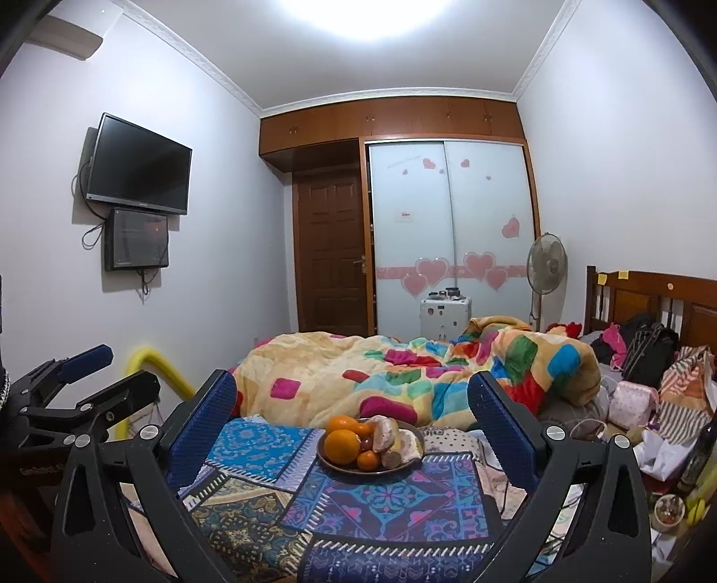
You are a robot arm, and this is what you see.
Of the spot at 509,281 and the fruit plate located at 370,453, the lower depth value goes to the fruit plate located at 370,453.
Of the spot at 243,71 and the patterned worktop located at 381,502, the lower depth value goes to the patterned worktop located at 381,502.
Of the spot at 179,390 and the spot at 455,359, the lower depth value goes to the spot at 455,359.
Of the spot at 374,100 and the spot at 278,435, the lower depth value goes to the spot at 278,435.
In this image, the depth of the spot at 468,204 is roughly 2.10 m.
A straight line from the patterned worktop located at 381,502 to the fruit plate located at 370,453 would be 0.09 m long.
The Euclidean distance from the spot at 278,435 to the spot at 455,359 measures 0.88 m.
